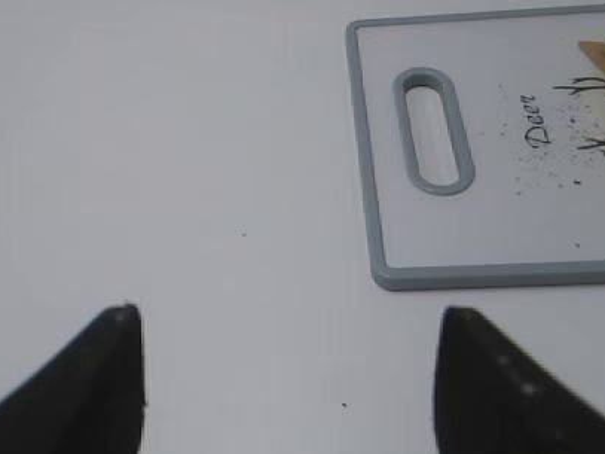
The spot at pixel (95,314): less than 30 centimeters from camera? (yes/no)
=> no
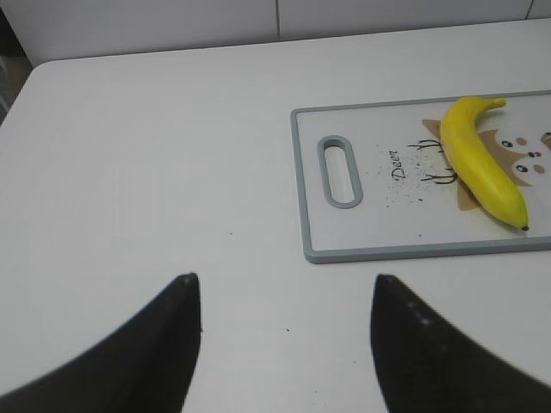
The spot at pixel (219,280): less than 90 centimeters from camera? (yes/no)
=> yes
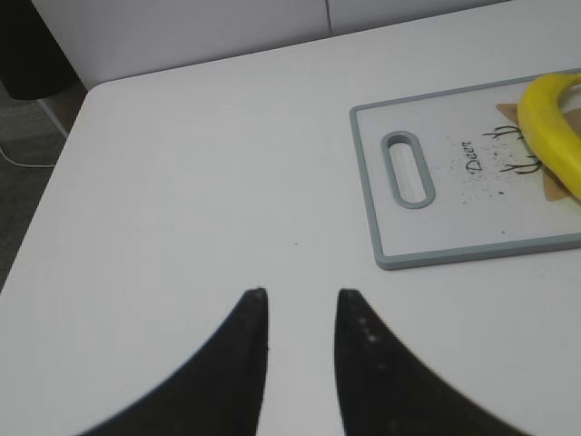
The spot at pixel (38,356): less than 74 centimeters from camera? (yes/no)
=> yes
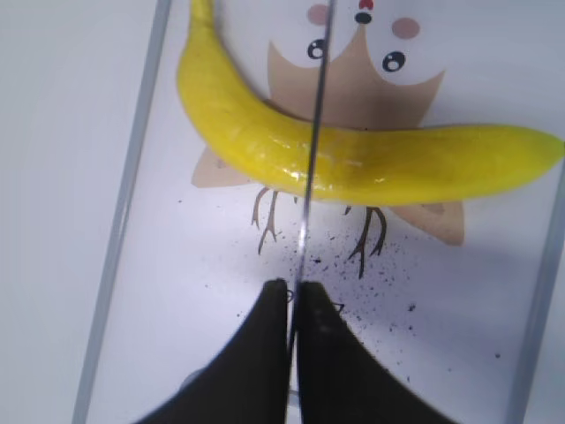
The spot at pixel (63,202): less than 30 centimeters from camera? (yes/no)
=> yes
